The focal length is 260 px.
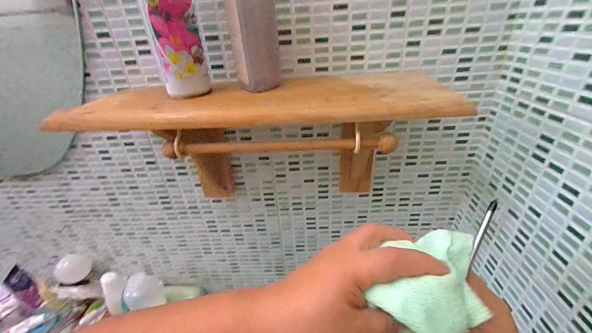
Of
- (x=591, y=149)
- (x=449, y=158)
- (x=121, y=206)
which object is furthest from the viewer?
(x=121, y=206)

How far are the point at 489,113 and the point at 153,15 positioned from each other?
46.5cm

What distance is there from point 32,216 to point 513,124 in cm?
87.6

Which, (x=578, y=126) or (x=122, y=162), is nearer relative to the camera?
(x=578, y=126)

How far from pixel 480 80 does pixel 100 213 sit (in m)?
0.70

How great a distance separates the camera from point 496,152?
15.07 inches

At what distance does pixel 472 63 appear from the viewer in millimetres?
362

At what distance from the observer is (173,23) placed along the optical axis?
274mm

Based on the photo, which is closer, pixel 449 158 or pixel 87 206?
pixel 449 158

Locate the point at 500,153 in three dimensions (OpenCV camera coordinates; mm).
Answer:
(296, -19, 373)

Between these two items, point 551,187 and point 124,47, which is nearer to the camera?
point 551,187

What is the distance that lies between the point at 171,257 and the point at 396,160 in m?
0.51

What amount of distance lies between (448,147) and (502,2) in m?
0.20

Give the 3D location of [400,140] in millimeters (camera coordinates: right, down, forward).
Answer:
(172, -43, 422)

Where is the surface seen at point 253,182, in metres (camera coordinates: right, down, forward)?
(-0.077, 0.029, 0.468)

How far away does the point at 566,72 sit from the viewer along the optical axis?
27.4 cm

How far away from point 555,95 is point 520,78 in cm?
5.8

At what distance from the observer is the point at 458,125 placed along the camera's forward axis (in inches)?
15.97

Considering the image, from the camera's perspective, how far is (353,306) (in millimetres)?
163

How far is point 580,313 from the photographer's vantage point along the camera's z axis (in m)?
0.27

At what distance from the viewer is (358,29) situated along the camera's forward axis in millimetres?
346

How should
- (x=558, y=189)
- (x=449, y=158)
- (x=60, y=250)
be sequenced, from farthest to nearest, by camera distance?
1. (x=60, y=250)
2. (x=449, y=158)
3. (x=558, y=189)

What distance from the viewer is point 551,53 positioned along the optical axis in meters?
0.29
